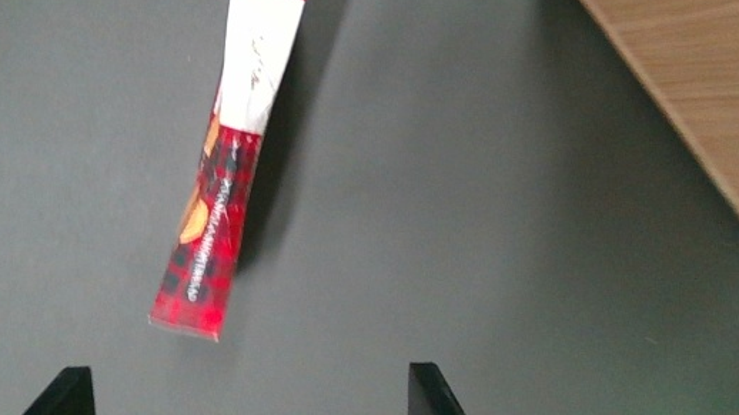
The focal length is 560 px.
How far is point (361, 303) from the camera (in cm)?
41.8
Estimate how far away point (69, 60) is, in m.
0.384
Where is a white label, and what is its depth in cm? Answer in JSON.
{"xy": [261, 59], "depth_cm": 28.1}
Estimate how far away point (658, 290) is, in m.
0.421
